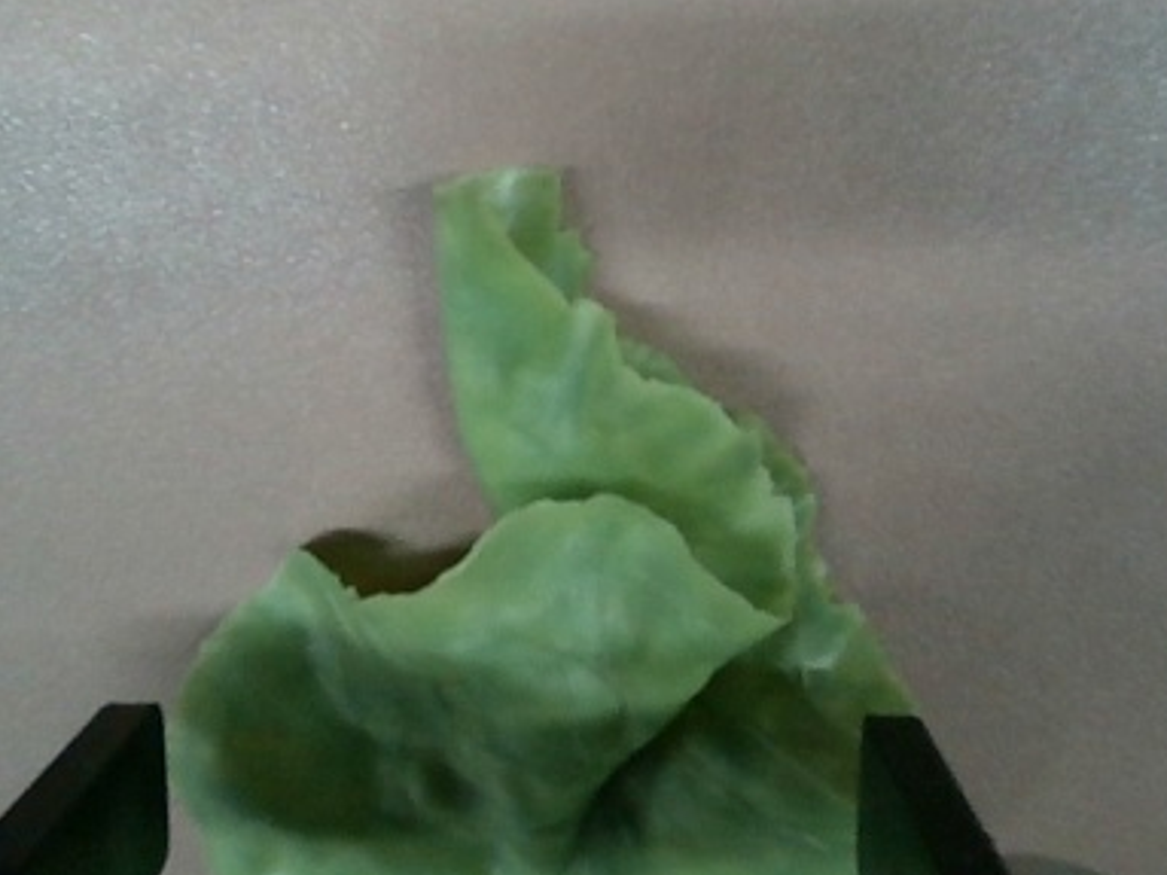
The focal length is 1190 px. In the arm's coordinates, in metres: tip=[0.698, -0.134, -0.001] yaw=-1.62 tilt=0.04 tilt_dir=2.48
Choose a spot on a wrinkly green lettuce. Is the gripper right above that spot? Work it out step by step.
Wrinkly green lettuce: pixel (534, 797)
Where the gripper would land: (514, 770)
Gap right in the picture ≈ 0.004 m
Gap up in the picture ≈ 0.002 m
Picture right, in the arm's axes = (cos(yaw), sin(yaw)) = (cos(-1.62), sin(-1.62)) = (-0.049, -0.999)
Picture up, in the arm's axes = (-sin(yaw), cos(yaw)) = (0.999, -0.049)
Move = gap right × picture right + gap up × picture up = 0.004 × (-0.049, -0.999) + 0.002 × (0.999, -0.049) = (0.002, -0.004) m
Target = tip + move = (0.698, -0.134) + (0.002, -0.004) = (0.700, -0.138) m
Length of the move = √(0.002² + (-0.004)²) = 0.004 m
Lined up (within 0.02 m)? 0.004 < 0.02, so yes
